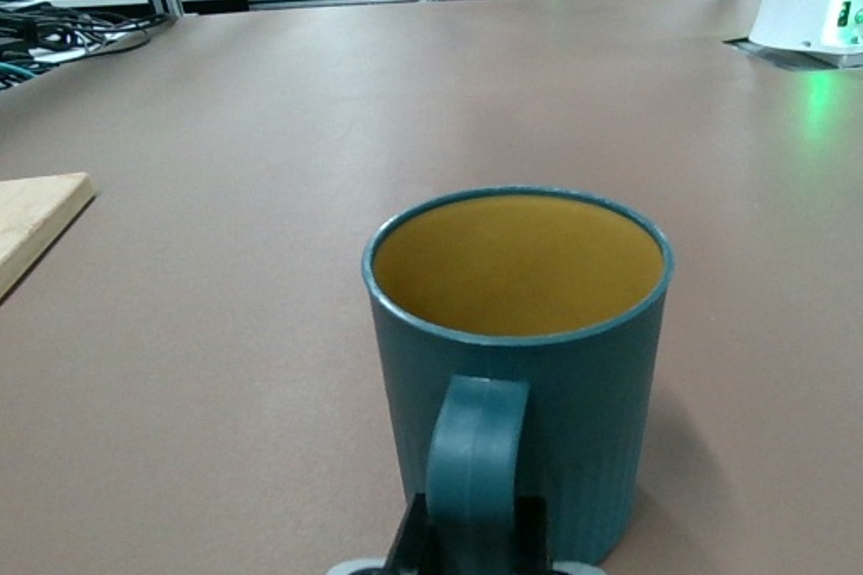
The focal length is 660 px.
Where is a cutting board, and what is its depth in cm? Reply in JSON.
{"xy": [16, 217], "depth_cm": 41.3}
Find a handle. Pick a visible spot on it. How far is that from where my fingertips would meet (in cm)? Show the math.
Where the fingertips would meet: at (476, 534), depth ~ 16.4 cm
Handle: at (480, 423), depth ~ 13.9 cm
Ahead = object depth - fingertip depth = 13.9 - 16.4 = -2.5 cm
Right of the fingertips ~ 0.3 cm
Down from the fingertips ~ -3.3 cm
Distance = sqrt(ahead**2 + right**2 + down**2) = sqrt((-2.5)**2 + 0.3**2 + (-3.3)**2) = 4.2 cm
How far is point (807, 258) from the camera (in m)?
0.364
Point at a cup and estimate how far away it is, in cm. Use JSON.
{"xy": [517, 295], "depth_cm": 22.2}
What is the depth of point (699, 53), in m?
0.856
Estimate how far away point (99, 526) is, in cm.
22.1
